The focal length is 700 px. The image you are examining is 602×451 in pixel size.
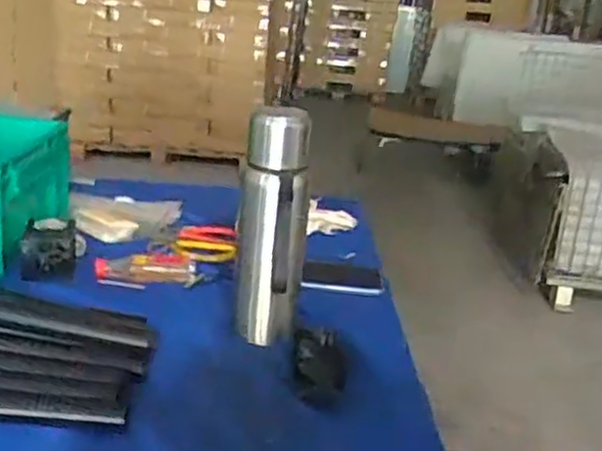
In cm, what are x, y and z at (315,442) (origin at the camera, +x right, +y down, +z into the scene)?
(1.3, 19.0, 61.5)

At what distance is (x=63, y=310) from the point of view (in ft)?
2.36

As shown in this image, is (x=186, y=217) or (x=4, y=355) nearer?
(x=4, y=355)

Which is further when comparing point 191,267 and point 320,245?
point 320,245

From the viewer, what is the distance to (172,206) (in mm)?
1168

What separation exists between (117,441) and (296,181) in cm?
30.1

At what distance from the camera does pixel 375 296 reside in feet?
2.98

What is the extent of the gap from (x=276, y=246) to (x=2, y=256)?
373 mm

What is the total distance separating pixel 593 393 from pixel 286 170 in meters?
1.90

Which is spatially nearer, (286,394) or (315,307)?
(286,394)

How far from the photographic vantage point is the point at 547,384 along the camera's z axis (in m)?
2.24

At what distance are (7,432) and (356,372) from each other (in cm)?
33.1

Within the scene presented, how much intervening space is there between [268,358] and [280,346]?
18 mm

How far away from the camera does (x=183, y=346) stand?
0.71m

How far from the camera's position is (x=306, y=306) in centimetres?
82.0

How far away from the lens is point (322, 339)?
747 millimetres

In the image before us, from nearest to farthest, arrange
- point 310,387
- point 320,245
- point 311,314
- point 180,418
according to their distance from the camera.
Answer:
point 180,418 → point 310,387 → point 311,314 → point 320,245

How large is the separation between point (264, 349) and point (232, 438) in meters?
0.14

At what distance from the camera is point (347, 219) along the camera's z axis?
1151mm

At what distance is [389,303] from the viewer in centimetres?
88.9

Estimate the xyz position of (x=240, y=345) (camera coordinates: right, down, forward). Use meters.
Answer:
(-0.064, 0.127, 0.738)

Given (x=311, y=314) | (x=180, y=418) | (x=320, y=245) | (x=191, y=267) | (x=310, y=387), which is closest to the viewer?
(x=180, y=418)

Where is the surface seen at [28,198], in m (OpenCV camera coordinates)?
(-0.361, -0.036, 0.920)
